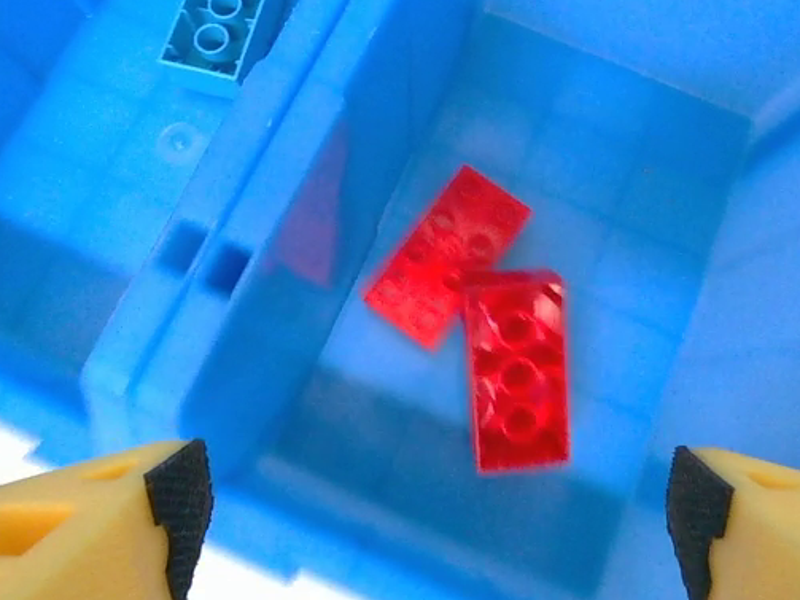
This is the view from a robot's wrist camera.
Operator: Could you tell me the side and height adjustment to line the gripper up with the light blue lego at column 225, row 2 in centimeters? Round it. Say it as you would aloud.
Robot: Nine centimetres to the left / five centimetres up
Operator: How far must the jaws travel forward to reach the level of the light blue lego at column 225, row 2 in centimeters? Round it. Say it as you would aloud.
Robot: Twenty centimetres
